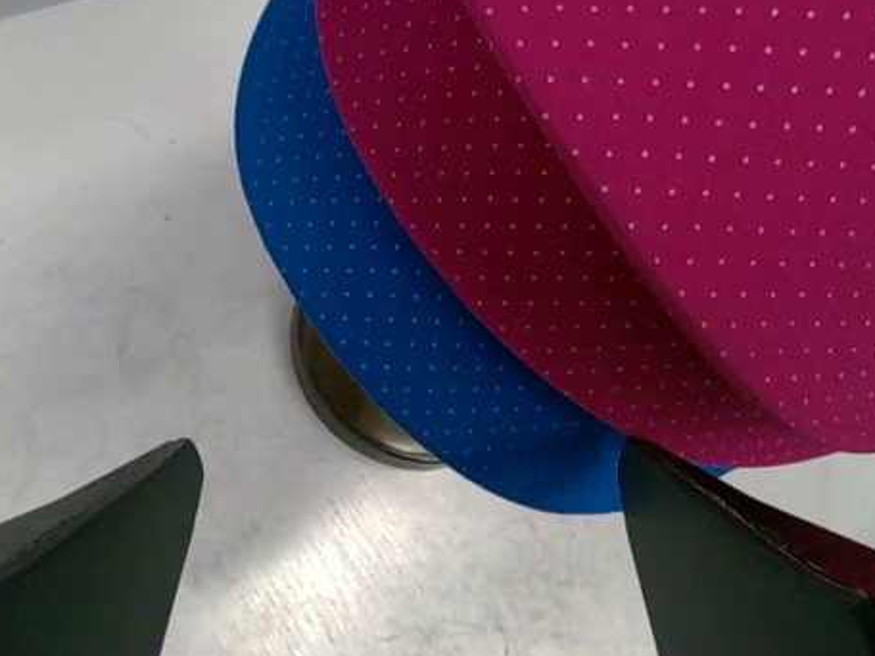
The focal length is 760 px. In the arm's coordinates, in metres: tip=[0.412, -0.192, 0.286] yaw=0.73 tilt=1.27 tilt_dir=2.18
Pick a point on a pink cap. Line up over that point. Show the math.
Pink cap: pixel (469, 171)
Where the gripper would land: (228, 582)
Error right in the picture ~ -0.006 m, after correcting for the viewing angle (in raw pixels, the point is right of the landing spot)
Error up in the picture ~ 0.036 m
Picture right, in the arm's axes = (cos(yaw), sin(yaw)) = (cos(0.73), sin(0.73)) = (0.745, 0.667)
Picture up, in the arm's axes = (-sin(yaw), cos(yaw)) = (-0.667, 0.745)
Move = error right * picture right + error up * picture up = -0.006 * (0.745, 0.667) + 0.036 * (-0.667, 0.745) = (-0.028, 0.023) m
Target = tip + move = (0.412, -0.192) + (-0.028, 0.023) = (0.384, -0.169) m
Distance to move = sqrt((-0.028)**2 + 0.023**2) = 0.036 m
Already lined up (within 0.02 m)? 0.036 >= 0.02, so no
